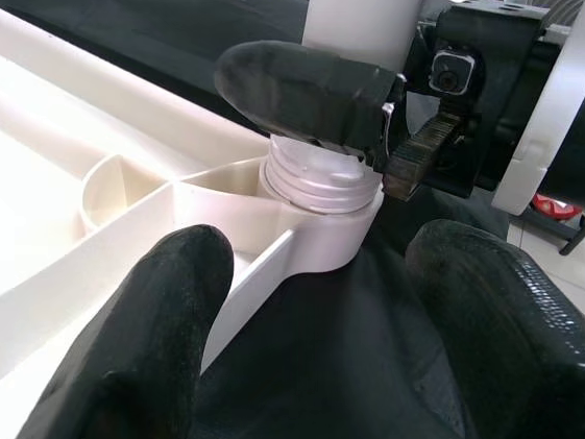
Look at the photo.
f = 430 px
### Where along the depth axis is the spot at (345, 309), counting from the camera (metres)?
0.17 m

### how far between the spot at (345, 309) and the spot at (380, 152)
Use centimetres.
8 cm

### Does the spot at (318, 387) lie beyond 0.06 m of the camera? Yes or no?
yes

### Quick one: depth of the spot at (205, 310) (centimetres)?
7 cm

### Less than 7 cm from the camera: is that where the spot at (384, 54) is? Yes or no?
no

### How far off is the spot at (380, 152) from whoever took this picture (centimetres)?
11 cm

